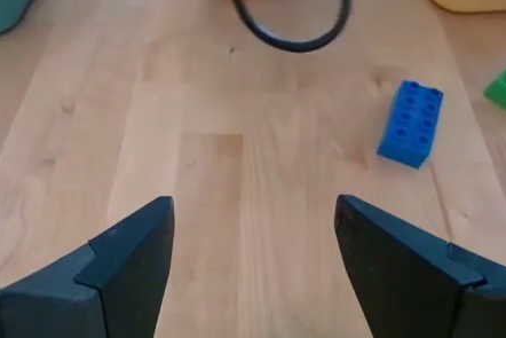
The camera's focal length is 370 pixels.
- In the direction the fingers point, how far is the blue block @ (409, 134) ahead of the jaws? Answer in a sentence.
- Looking down the gripper's axis, the fingertips are behind the blue block @ (409, 134) by 6.2 inches.
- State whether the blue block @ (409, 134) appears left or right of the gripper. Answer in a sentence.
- To grasp the blue block @ (409, 134), the jaws have to slide right.
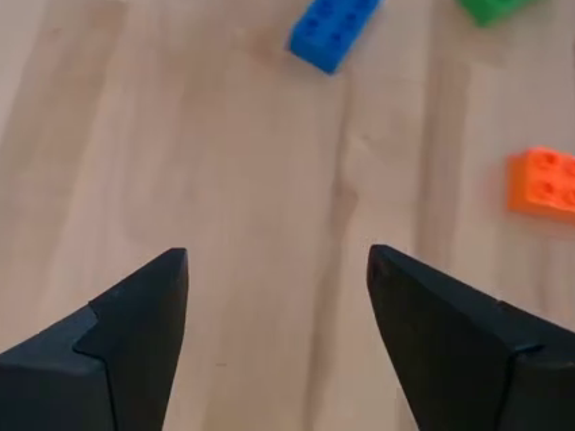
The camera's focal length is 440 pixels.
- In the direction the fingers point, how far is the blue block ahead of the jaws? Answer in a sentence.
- Looking down the gripper's axis, the fingertips are behind the blue block by 6.5 inches.
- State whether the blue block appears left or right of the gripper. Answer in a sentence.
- To grasp the blue block, the jaws have to slide right.
